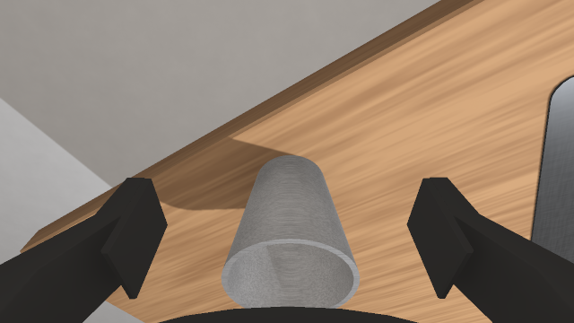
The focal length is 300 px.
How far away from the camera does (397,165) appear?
20.4cm

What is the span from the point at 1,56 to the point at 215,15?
61.4cm

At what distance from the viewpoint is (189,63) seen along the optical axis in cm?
81.9

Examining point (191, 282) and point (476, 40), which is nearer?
point (476, 40)

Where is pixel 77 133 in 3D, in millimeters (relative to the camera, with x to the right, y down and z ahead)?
(-678, -91, 956)

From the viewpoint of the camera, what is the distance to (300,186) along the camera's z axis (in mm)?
167

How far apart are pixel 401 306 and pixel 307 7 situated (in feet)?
2.252

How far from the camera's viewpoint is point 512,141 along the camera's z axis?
19.2cm

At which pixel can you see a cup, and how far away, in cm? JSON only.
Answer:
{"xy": [290, 217], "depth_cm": 14.2}

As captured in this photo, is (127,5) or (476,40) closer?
(476,40)

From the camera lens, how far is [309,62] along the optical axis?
81.5 cm

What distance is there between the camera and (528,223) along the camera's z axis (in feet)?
0.777

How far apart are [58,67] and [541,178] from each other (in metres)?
1.066

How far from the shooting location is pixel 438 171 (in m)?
0.207

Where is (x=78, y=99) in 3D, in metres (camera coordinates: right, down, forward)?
(-0.625, -0.187, 0.886)

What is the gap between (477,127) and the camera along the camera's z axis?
18.6 cm

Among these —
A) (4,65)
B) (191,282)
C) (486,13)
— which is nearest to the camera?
(486,13)

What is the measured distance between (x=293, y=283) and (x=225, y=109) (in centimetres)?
78.0
